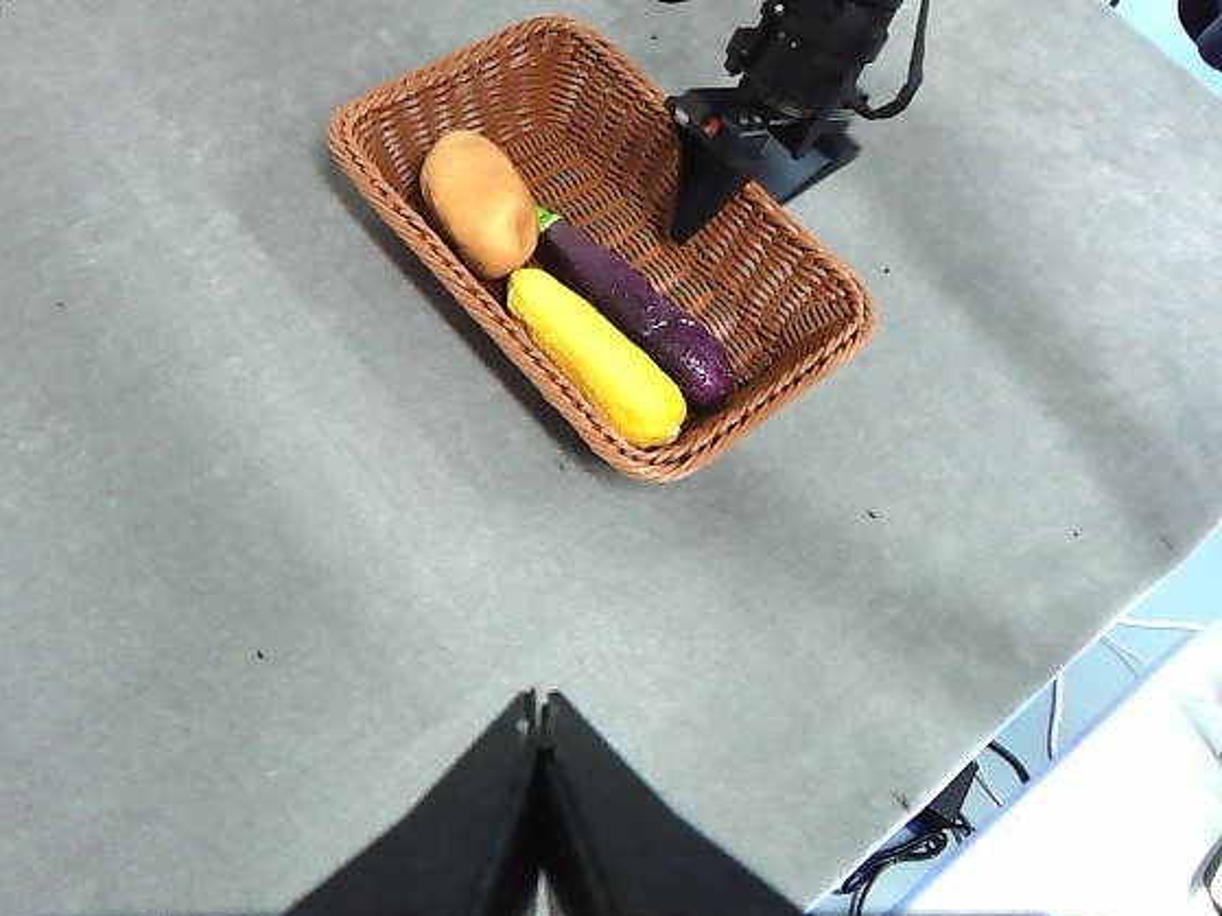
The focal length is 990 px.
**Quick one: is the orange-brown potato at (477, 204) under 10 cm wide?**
yes

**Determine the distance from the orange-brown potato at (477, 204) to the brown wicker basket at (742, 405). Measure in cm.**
19.1 cm

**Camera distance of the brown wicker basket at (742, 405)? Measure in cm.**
51.9 cm

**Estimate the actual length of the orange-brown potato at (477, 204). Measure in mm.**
92 mm

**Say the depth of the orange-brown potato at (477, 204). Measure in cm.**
56.6 cm

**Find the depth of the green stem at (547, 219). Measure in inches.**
23.4 in

